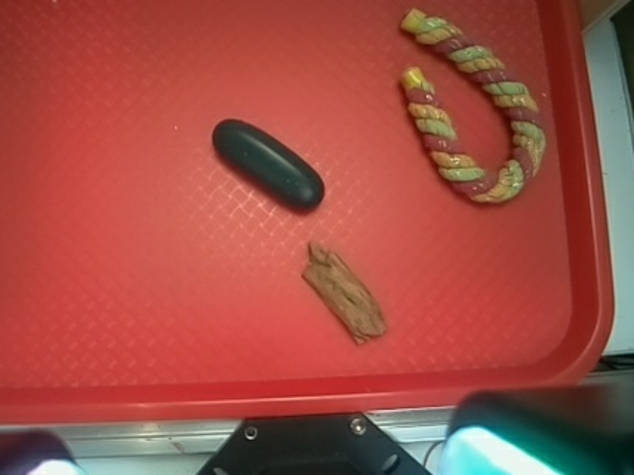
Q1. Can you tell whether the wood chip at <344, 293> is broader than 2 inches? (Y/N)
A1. N

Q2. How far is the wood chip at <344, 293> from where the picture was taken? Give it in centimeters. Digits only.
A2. 27.7

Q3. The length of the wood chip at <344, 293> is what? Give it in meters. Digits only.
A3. 0.064

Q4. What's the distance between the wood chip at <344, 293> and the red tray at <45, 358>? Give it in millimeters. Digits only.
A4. 178

